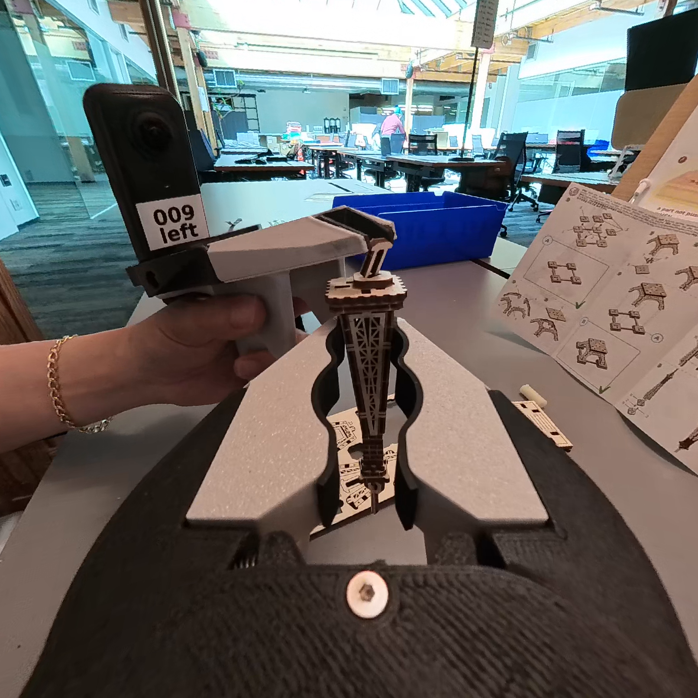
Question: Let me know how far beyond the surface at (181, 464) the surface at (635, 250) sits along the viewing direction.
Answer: 251 millimetres

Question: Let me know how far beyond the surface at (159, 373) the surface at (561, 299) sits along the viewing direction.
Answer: 144 millimetres

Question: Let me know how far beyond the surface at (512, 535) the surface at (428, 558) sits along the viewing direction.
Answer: 24 millimetres

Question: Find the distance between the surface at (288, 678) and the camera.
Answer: 42 millimetres

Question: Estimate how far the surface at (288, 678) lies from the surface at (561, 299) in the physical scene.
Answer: 416 millimetres

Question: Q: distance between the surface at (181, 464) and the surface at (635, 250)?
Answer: 421 millimetres

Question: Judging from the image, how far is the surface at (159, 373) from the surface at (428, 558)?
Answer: 199 millimetres

